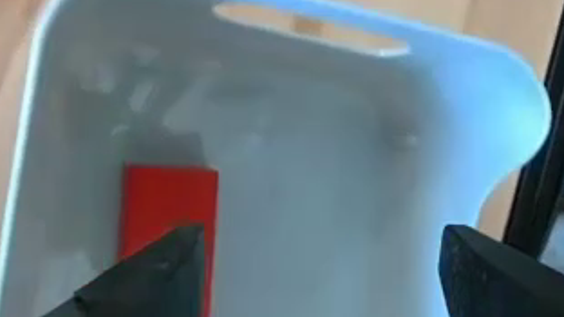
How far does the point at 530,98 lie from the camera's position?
16.6cm

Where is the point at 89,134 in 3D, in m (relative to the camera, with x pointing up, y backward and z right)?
(0.008, -0.205, -0.068)

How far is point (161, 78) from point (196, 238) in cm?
12.4

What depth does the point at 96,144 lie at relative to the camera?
0.675 feet

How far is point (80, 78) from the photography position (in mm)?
203

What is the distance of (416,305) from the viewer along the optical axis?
232 mm

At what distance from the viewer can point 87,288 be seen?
3.04 inches

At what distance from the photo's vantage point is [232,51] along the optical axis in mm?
202

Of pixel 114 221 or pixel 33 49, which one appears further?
pixel 114 221

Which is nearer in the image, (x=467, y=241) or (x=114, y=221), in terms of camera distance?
(x=467, y=241)

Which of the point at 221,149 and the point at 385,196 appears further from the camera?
the point at 385,196

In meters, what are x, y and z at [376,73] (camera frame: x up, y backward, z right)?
(0.029, -0.200, 0.032)

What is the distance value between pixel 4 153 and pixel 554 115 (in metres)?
0.238

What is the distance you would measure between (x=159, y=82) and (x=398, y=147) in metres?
0.097

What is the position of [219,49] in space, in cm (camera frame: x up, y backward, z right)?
(3.7, -20.1, -2.2)

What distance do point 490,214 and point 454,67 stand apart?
11.9 cm

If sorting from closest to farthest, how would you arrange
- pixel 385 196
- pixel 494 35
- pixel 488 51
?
1. pixel 488 51
2. pixel 385 196
3. pixel 494 35

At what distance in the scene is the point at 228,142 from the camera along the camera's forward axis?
220mm

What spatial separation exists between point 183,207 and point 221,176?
0.025 m

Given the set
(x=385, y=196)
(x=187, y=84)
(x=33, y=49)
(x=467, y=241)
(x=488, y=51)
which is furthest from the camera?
(x=385, y=196)

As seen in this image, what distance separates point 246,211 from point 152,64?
0.064 metres

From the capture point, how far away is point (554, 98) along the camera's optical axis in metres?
0.277

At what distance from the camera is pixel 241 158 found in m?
0.222
